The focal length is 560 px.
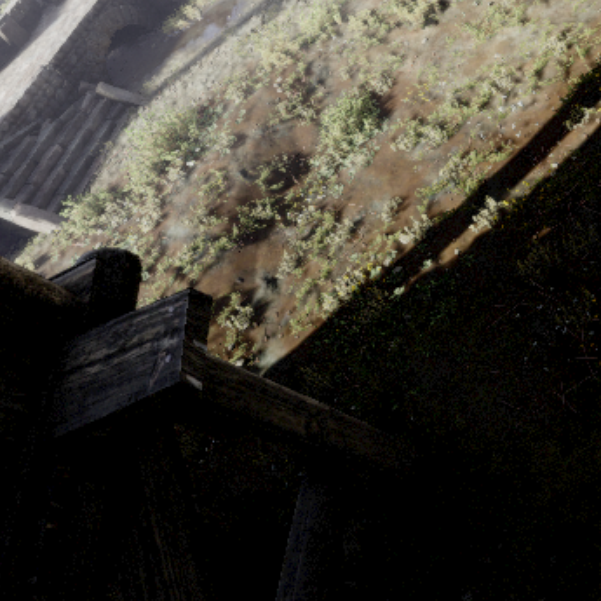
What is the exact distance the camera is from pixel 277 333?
27.0 feet

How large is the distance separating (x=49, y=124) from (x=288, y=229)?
7632mm

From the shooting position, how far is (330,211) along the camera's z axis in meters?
9.09

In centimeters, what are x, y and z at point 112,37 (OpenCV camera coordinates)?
(-554, -785, 1680)

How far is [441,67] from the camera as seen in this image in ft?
29.9

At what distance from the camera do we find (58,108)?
14.3 m

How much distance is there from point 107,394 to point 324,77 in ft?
32.2

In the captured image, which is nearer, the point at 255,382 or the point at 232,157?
the point at 255,382

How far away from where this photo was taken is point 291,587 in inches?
145

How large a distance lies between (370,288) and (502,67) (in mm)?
4004

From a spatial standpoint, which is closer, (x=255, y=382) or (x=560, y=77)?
(x=255, y=382)

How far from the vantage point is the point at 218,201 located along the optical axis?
10.1 meters

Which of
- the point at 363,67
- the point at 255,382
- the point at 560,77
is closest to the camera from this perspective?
the point at 255,382

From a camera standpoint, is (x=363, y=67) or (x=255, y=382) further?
(x=363, y=67)

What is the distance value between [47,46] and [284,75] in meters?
7.72

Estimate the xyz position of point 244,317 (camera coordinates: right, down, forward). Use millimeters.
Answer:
(-771, 212, 8616)

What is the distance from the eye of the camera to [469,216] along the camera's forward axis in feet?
23.2

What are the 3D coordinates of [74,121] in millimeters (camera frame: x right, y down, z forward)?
(-5252, -4296, 13791)

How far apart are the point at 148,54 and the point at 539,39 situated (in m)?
11.5

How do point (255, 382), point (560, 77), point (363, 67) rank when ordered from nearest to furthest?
point (255, 382)
point (560, 77)
point (363, 67)

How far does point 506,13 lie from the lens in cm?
839

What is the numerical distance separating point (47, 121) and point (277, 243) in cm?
784

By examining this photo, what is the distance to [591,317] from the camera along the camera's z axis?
5.24 metres
